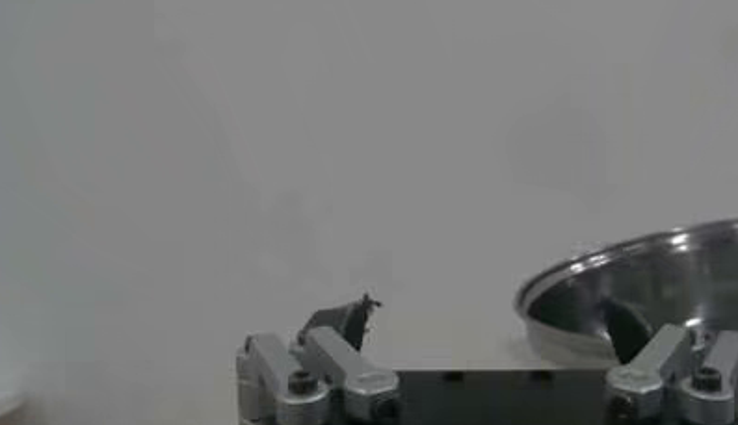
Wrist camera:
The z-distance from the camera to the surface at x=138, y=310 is 69 centimeters.
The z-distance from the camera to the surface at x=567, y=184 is 62 centimeters.
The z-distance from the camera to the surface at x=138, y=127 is 66 centimeters.
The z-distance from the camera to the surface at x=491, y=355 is 66 centimeters.
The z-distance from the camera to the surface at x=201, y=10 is 63 centimeters.
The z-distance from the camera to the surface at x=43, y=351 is 70 centimeters.
